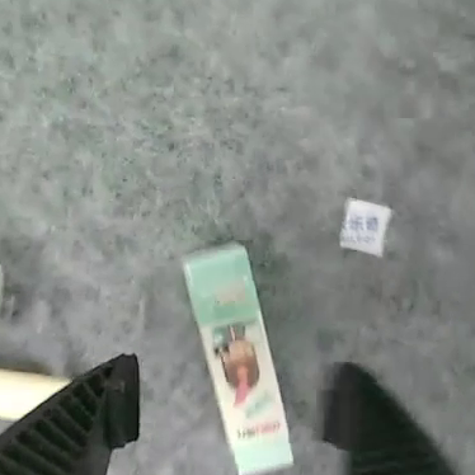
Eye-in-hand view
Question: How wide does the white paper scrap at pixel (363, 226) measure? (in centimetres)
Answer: Around 1.3 cm

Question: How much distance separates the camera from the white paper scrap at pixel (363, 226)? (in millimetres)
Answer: Around 166 mm

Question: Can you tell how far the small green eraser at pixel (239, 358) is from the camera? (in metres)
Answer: Around 0.160 m

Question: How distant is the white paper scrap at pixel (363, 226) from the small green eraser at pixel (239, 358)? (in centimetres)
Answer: Around 5.2 cm

